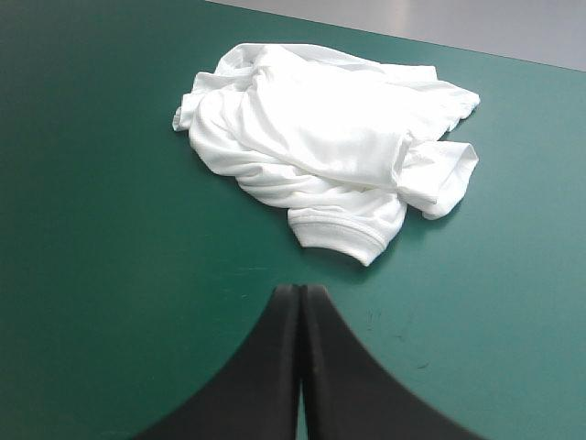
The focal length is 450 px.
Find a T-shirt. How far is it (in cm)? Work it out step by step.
Pixel: (320, 148)
Opposite edges: (181, 101), (467, 186)
Apparent size = √((467 - 181)² + (186 - 101)²) = 298 px
Real size ≈ 31.3 cm
Distance = focal length × real size / apparent size = 450 × 31.3 / 298 = 47.3 cm
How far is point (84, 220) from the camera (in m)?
0.385
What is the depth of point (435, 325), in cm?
31.3
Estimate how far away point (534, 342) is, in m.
0.306
